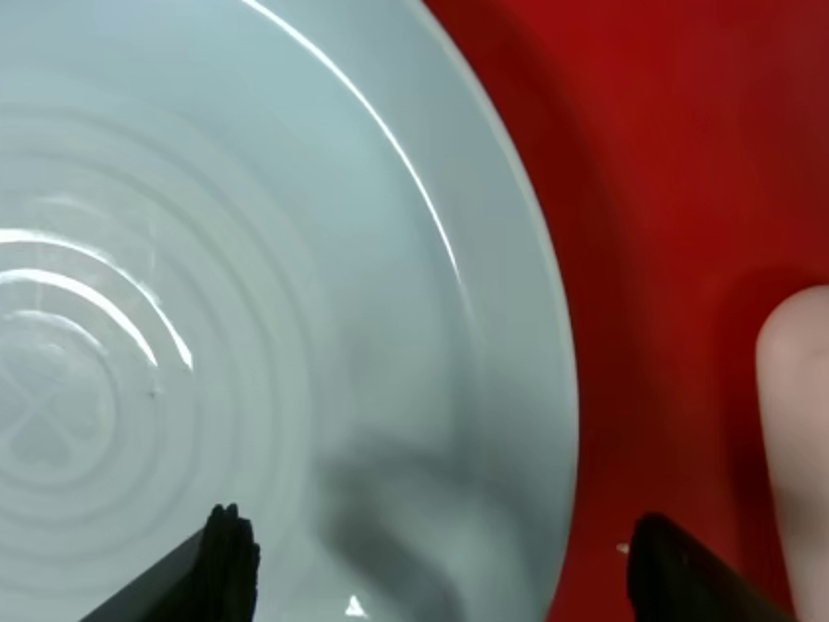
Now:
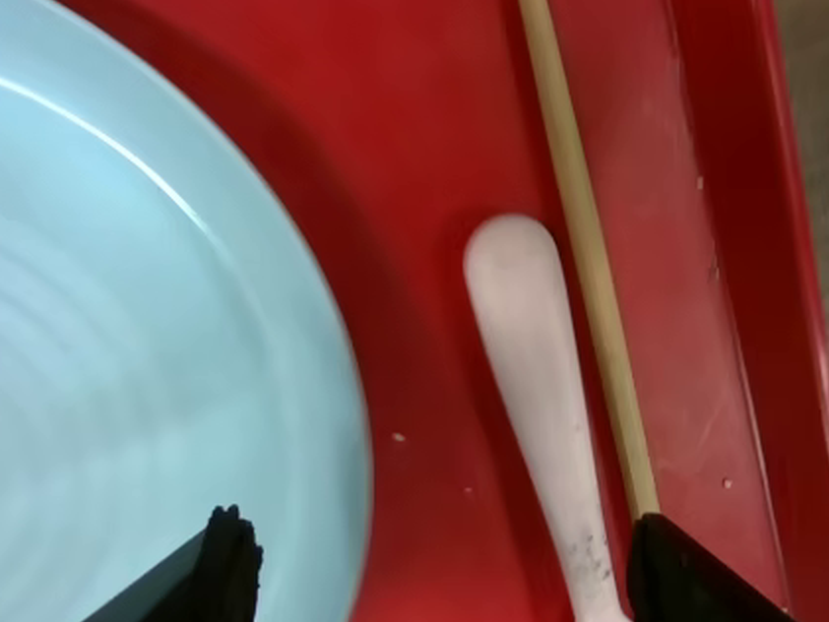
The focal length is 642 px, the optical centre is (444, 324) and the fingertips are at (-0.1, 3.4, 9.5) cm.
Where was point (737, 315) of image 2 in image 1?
out of view
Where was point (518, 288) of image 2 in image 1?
out of view
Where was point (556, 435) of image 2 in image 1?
out of view
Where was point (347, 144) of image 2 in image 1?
[633, 175]
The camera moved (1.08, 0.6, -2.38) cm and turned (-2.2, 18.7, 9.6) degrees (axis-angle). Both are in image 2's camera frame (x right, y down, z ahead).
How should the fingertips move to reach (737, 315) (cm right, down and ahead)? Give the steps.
In image 1: out of view, so can't triangulate
Depth ≈ 16.5 cm
Right of the camera = (x - centre x) * depth / focal length = (737 - 444) * 16.5 / 642 = 7.5 cm
Down from the camera = (y - centre y) * depth / focal length = (315 - 324) * 16.5 / 642 = -0.2 cm
Offset = (right, down, depth) - fingertips = (7.5, -0.2, 16.5) - (-0.1, 3.4, 9.5) = (7.6, -3.6, 7.0) cm
Would closing now pinch that exact spot? no
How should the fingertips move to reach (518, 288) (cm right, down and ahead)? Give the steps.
In image 1: out of view, so can't triangulate
Depth ≈ 14.1 cm
Right of the camera = (x - centre x) * depth / focal length = (518 - 444) * 14.1 / 642 = 1.6 cm
Down from the camera = (y - centre y) * depth / focal length = (288 - 324) * 14.1 / 642 = -0.8 cm
Offset = (right, down, depth) - fingertips = (1.6, -0.8, 14.1) - (-0.1, 3.4, 9.5) = (1.7, -4.2, 4.6) cm
Would closing now pinch that exact spot? no
